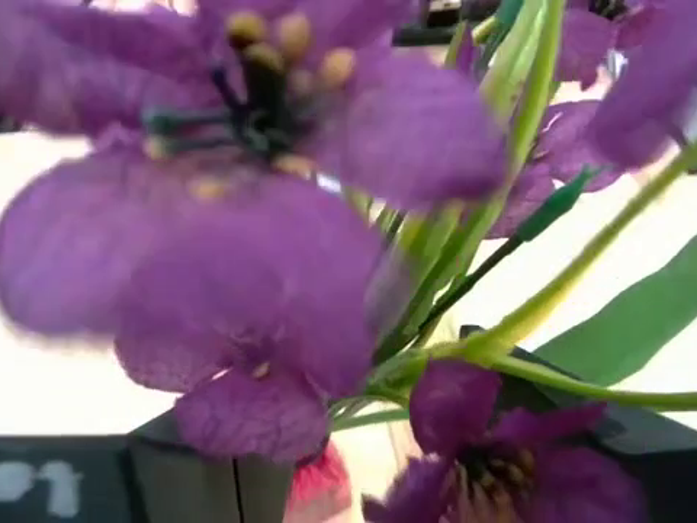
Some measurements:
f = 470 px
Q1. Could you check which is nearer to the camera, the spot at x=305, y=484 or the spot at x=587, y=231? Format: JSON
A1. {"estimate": "spot at x=305, y=484"}

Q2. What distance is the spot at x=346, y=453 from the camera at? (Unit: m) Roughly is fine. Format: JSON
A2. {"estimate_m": 0.31}

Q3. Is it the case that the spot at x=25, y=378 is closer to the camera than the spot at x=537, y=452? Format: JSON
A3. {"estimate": false}

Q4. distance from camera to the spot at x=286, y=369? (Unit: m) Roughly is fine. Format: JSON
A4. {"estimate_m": 0.07}

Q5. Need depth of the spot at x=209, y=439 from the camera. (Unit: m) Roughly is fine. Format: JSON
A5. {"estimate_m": 0.06}

